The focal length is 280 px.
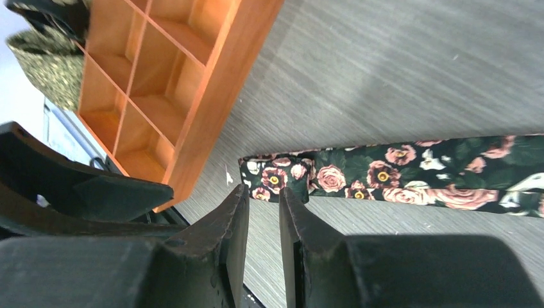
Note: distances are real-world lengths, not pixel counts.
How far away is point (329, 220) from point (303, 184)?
0.049 meters

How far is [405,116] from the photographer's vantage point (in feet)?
0.621

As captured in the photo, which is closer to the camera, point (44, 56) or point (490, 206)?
point (490, 206)

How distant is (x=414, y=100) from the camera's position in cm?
18.4

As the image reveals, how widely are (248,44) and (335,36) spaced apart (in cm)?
6.7

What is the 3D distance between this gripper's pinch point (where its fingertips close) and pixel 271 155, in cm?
10.0

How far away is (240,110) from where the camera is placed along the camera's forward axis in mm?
265

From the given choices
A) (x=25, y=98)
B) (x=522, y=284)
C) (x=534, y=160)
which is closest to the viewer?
(x=522, y=284)

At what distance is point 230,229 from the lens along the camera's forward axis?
0.280 feet

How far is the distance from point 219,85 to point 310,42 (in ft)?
0.265

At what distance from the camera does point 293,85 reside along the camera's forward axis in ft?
0.753

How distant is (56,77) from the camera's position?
31.6 centimetres

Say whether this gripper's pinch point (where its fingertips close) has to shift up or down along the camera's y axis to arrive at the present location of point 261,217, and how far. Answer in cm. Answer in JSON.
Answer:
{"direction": "down", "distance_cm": 4.3}

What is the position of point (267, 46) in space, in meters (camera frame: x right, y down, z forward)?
(-0.001, -0.094, 0.234)

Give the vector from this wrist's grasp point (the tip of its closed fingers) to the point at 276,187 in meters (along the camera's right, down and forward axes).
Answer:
(0.010, 0.006, 0.074)

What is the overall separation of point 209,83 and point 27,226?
0.144m

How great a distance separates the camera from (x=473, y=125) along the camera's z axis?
16.9 cm

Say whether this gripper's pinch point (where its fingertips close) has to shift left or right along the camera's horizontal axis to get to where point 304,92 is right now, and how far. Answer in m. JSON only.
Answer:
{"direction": "right", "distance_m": 0.032}

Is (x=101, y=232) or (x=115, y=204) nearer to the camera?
(x=101, y=232)

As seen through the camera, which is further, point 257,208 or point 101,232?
point 257,208

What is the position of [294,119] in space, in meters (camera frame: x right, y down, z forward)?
(0.022, -0.033, 0.236)

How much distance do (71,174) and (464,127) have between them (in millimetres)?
263

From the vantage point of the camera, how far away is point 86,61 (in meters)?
0.304

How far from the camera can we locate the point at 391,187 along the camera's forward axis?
19.3cm

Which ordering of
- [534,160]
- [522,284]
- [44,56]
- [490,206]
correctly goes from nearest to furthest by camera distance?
[522,284] < [534,160] < [490,206] < [44,56]

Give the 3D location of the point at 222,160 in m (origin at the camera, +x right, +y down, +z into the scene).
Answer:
(-0.048, 0.003, 0.292)

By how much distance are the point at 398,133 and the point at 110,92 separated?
1.114 ft
